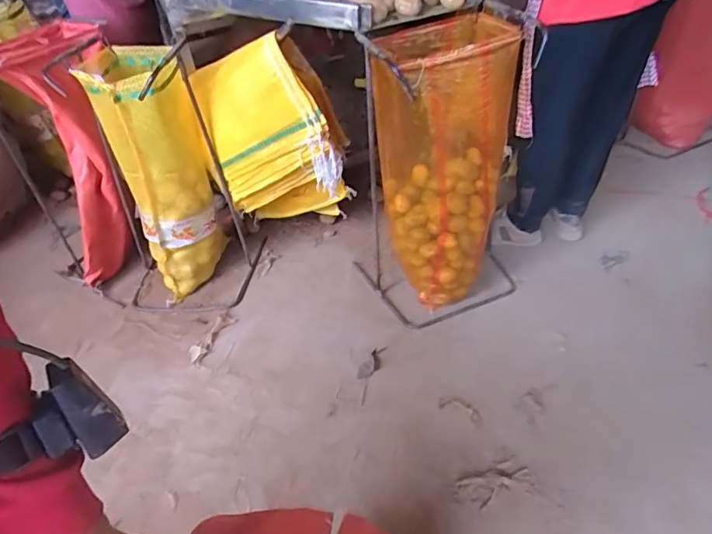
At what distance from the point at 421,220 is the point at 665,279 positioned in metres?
0.780

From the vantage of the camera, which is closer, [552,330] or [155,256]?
[552,330]

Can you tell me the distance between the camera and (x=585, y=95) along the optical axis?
126.4cm

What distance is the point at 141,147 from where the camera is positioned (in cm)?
128.1

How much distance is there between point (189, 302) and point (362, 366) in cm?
62.5

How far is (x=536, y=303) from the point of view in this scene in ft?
4.579

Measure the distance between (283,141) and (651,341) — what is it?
1099 mm

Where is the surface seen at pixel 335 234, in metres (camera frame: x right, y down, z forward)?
(-0.075, -0.114, 1.754)

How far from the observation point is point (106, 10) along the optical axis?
1486 mm

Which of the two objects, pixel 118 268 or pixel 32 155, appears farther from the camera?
pixel 32 155

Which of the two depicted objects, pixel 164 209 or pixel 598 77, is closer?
pixel 598 77

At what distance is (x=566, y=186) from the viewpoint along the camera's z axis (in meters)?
1.513

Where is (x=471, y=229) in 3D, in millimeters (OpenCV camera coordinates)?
(297, -97, 1270)

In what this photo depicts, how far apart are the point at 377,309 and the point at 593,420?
0.611 meters

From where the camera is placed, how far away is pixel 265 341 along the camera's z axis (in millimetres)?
1423

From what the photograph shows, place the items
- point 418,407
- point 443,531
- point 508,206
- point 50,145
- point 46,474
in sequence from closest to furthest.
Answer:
point 46,474, point 443,531, point 418,407, point 508,206, point 50,145

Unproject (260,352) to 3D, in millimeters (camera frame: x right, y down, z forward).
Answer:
(-269, 242, 1394)

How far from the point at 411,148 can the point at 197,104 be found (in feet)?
1.989

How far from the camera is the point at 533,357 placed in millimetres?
1277

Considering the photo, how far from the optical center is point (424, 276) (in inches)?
53.78

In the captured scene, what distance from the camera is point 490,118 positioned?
3.790ft

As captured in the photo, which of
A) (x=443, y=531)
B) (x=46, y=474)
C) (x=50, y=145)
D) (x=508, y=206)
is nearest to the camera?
(x=46, y=474)

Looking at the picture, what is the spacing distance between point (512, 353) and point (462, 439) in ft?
0.964
